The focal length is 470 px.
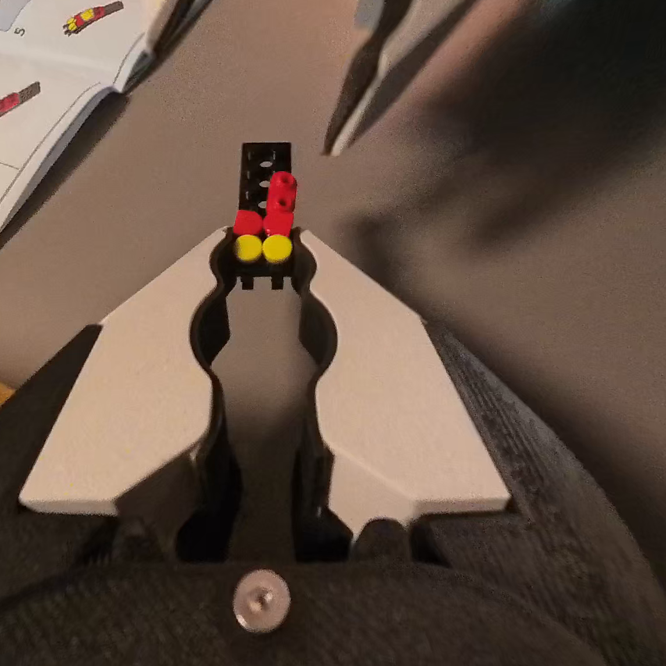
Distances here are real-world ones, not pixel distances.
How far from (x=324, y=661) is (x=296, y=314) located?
0.13 m

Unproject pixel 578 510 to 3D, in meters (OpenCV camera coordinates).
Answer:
(0.032, 0.023, 0.072)

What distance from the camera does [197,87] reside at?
0.722 feet

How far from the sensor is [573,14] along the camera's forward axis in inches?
10.18

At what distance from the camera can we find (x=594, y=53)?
246 mm

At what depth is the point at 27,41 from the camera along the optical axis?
21.6 centimetres

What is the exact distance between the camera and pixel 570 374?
0.582 ft

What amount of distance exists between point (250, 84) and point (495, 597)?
0.24m

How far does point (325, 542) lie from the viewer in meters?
0.15

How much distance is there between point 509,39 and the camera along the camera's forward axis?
247mm

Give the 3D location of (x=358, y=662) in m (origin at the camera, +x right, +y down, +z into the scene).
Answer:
(0.002, 0.032, 0.051)

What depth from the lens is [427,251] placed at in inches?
7.58

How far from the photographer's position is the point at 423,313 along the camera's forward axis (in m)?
0.18

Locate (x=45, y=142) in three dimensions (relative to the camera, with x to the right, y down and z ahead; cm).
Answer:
(-12.9, -8.5, 18.5)
